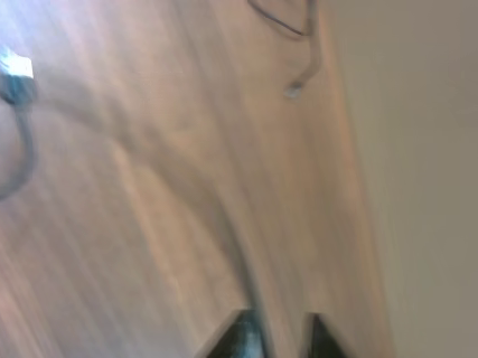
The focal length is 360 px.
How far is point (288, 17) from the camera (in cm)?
52.3
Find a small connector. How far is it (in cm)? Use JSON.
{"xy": [16, 74], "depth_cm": 33.0}
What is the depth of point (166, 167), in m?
0.426
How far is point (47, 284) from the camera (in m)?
0.358
